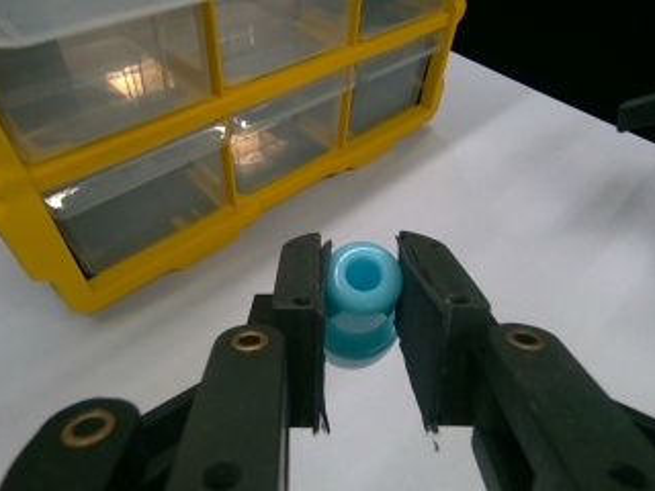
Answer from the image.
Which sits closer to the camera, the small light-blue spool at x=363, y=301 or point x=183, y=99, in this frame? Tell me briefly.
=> The small light-blue spool at x=363, y=301 is closest.
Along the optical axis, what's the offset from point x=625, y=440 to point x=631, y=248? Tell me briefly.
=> It's 33.3 cm farther away.
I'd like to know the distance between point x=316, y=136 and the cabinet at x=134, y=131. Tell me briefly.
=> Estimated: 16.7 cm.
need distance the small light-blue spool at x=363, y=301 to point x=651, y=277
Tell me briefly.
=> 37.4 cm
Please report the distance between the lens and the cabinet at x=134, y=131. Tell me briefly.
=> The depth is 24.8 cm.
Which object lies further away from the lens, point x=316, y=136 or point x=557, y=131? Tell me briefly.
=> Looks like point x=557, y=131.
